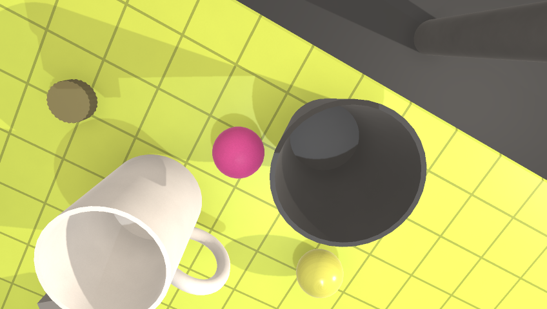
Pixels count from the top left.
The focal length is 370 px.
How distant is the ball seen at (238, 152) from the cap seen at (71, 100), in centimeters? Return JSON.
=> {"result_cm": 13.3}
How far away does the spot at pixel (310, 159) sit from the point where this was shot, in centimeters? Return JSON.
=> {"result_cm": 30.3}
how far is it the cup seen at (347, 171) to the mug seen at (122, 249)
I need it in centimeters. Return JSON.
=> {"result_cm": 18.9}
Depth estimate for the spot at pixel (197, 84), please. I need it in centimeters. Return JSON.
=> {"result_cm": 28.9}
The ball seen at (238, 152) is how far from the camera, in centimeters? Return JSON.
=> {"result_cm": 26.5}
